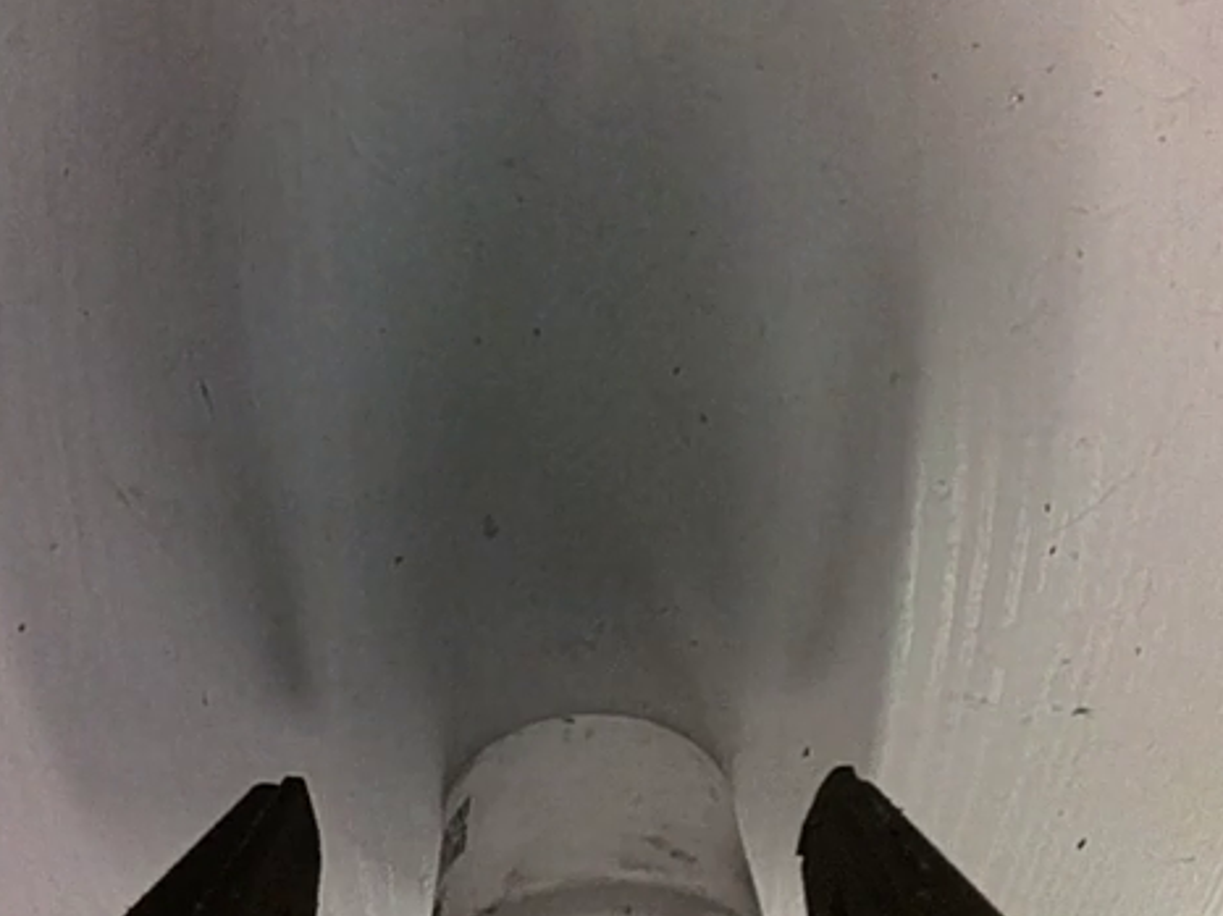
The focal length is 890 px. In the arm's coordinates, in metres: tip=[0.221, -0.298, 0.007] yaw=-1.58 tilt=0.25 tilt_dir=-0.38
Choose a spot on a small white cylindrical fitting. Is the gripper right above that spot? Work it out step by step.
Small white cylindrical fitting: pixel (597, 862)
Spot straight below the gripper: (576, 824)
Offset right in the picture: about 0.000 m
Offset up in the picture: about 0.010 m (as if seen from straight overhead; perspective puts the point's pixel below the landing spot)
Picture right, in the arm's axes = (cos(yaw), sin(yaw)) = (cos(-1.58), sin(-1.58)) = (-0.009, -1.000)
Picture up, in the arm's axes = (-sin(yaw), cos(yaw)) = (1.000, -0.009)
Move = offset right * picture right + offset up * picture up = 0.000 * (-0.009, -1.000) + 0.010 * (1.000, -0.009) = (0.010, 0.000) m
Goal = tip + move = (0.221, -0.298) + (0.010, 0.000) = (0.231, -0.298) m
Distance to move = sqrt(0.010^2 + 0.000^2) = 0.010 m
Lined up (within 0.02 m)? 0.010 < 0.02, so yes
